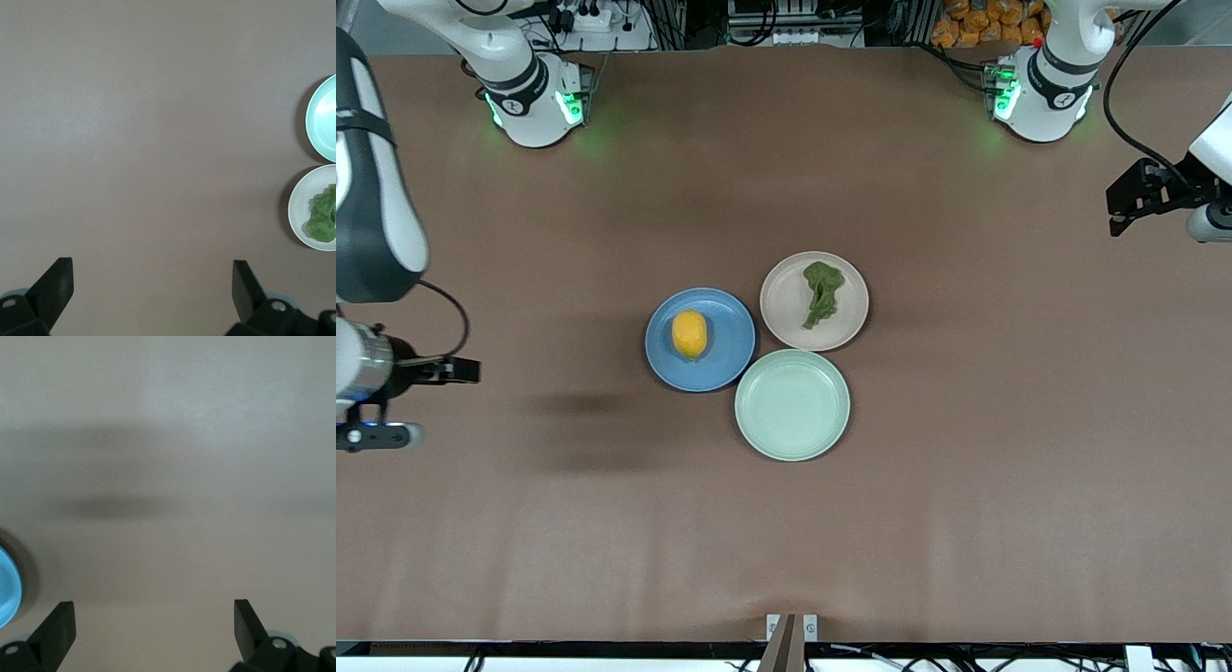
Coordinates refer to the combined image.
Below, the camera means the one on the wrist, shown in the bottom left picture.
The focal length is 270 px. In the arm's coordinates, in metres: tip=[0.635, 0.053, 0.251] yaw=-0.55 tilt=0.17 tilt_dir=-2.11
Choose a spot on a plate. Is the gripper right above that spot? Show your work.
Plate: at (7, 582)
Going straight down, the gripper lands at: (163, 496)
Error right in the picture ~ -0.255 m
Error up in the picture ~ -0.135 m
Picture right, in the arm's axes = (cos(yaw), sin(yaw)) = (cos(-0.55), sin(-0.55)) = (0.853, -0.523)
Picture up, in the arm's axes = (-sin(yaw), cos(yaw)) = (0.523, 0.853)
Move = error right * picture right + error up * picture up = -0.255 * (0.853, -0.523) + (-0.135) * (0.523, 0.853) = (-0.288, 0.018) m
New position = tip + move = (0.635, 0.053) + (-0.288, 0.018) = (0.347, 0.071) m
Length of the move = sqrt((-0.288)**2 + 0.018**2) = 0.289 m
Lined up (within 0.02 m)? 0.289 >= 0.02, so no
